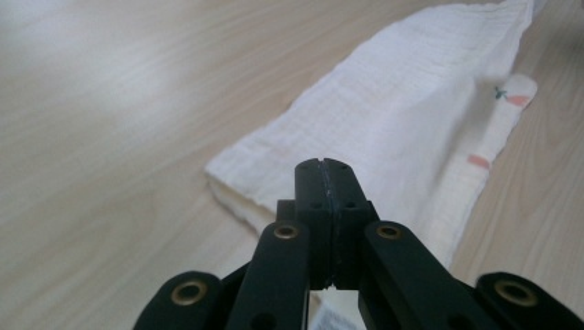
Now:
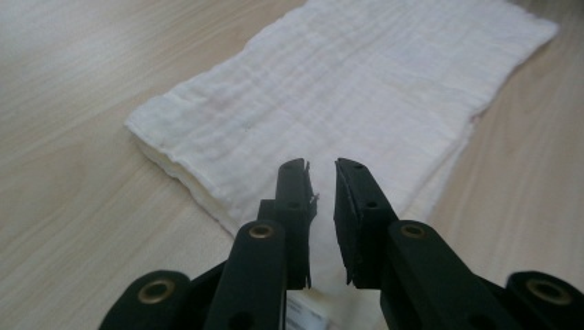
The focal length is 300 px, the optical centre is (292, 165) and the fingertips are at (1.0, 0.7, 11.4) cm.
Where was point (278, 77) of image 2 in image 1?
[323, 126]
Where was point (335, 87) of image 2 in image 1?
[367, 130]
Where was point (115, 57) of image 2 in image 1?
[182, 116]
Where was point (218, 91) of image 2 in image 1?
[278, 141]
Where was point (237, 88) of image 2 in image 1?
[293, 138]
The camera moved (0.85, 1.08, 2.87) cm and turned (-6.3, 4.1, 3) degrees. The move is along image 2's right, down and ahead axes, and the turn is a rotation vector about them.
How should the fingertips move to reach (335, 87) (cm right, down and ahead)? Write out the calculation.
In image 1: (367, 130)
Lens distortion: small
With the camera's turn undone = (367, 130) rotated by (6.3, -4.1, -3) degrees = (343, 93)
Parallax in x = 343 - 335 = 8 px, too small to triangulate
Depth by eye ~ 18.1 cm
Right of the camera = (x - centre x) * depth / focal length = (335 - 292) * 18.1 / 300 = 2.6 cm
Down from the camera = (y - centre y) * depth / focal length = (87 - 165) * 18.1 / 300 = -4.7 cm
Offset = (right, down, depth) - fingertips = (2.6, -4.7, 18.1) - (1.0, 0.7, 11.4) = (1.6, -5.4, 6.7) cm
If I closed now, would that point be between the fingertips? no
